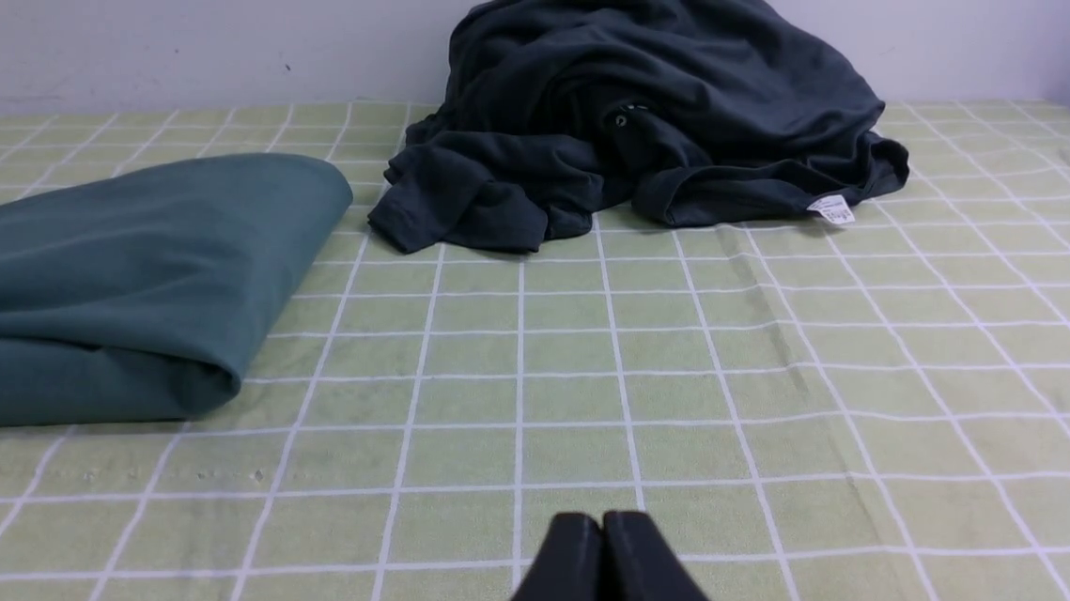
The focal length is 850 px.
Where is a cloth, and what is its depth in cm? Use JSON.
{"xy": [674, 104], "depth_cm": 49.0}
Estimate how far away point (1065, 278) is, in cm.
44.6
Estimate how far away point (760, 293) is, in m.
0.44
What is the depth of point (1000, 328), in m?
0.41
